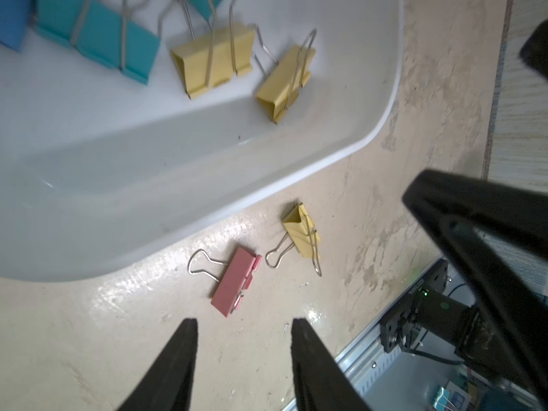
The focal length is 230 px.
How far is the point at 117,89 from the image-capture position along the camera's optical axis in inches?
4.43

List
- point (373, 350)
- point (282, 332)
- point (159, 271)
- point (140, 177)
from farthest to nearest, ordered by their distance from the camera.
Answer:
point (373, 350) → point (282, 332) → point (159, 271) → point (140, 177)

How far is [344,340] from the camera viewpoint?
1.129 feet

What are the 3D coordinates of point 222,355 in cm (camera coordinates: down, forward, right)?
(13.0, 21.3, -4.9)

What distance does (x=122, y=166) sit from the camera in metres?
0.122

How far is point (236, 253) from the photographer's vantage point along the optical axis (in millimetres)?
190

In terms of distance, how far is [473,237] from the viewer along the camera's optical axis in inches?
3.05

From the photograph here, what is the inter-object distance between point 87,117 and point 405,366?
632 millimetres

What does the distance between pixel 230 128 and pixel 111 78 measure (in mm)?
74

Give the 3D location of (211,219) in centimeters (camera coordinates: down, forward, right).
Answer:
(0.6, 10.4, -2.9)

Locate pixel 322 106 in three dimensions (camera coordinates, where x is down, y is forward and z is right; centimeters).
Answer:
(-8.2, 20.8, 4.1)

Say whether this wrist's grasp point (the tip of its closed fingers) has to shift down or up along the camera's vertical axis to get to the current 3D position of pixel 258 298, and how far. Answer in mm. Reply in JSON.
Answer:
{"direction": "down", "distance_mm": 36}

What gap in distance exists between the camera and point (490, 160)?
54.9 centimetres

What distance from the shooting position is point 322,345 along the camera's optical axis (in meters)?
0.080

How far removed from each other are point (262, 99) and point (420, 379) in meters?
0.681

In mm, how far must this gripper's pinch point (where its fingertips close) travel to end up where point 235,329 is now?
137

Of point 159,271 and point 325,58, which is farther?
point 325,58

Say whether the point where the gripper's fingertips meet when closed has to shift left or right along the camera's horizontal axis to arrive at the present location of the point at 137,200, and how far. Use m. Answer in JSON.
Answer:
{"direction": "left", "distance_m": 0.070}

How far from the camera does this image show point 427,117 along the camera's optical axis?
0.343 metres

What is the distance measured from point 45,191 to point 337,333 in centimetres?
34.3

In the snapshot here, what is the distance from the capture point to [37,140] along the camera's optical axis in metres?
0.097

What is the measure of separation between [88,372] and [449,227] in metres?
0.214

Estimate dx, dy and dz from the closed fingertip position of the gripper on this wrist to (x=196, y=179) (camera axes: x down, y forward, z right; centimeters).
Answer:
(-6.4, 5.5, -4.1)

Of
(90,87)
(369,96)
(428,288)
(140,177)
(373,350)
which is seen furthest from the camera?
(428,288)

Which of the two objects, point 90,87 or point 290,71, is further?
point 290,71

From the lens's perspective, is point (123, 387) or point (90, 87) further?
point (123, 387)

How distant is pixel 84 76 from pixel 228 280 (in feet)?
0.510
